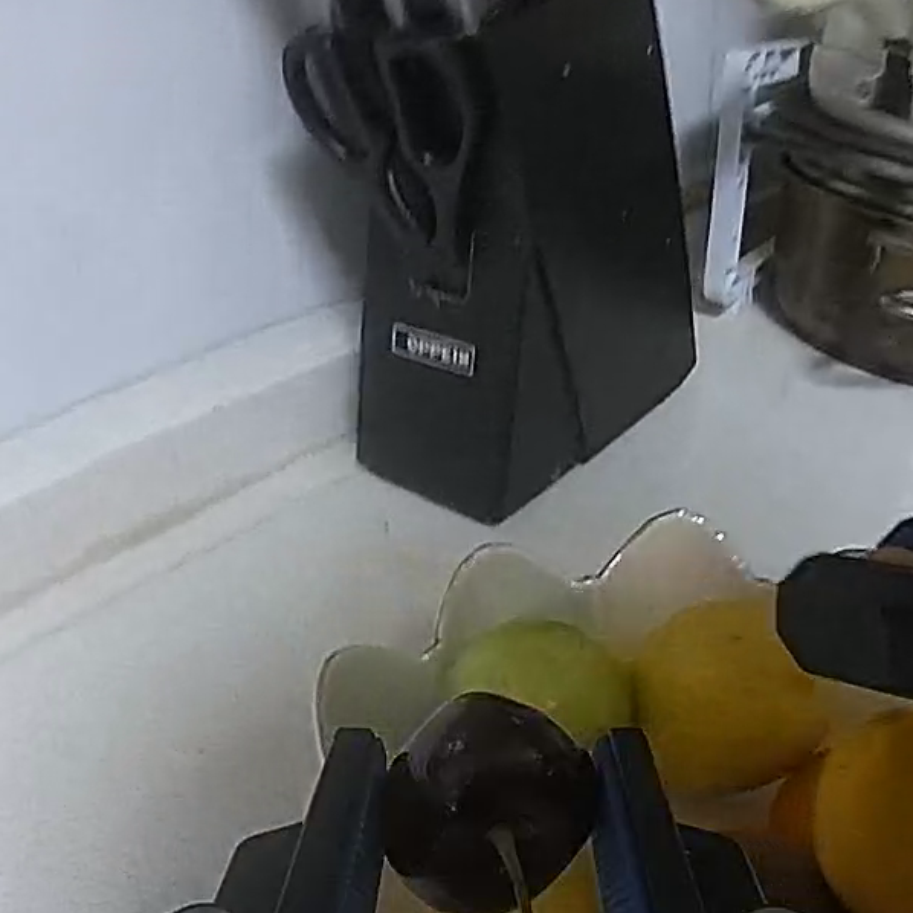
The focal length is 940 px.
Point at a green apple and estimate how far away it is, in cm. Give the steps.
Position in the image: (544, 663)
Endpoints: (466, 643), (633, 706)
Size in pixels = √((633 − 466)² + (706 − 643)²) = 178 px
Actual size ≈ 4.6 cm
Distance = focal length × actual size ÷ size in pixels = 940 × 4.6 ÷ 178 = 24.3 cm
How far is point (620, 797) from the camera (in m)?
0.103
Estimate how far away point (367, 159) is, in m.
0.320
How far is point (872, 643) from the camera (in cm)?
12.2
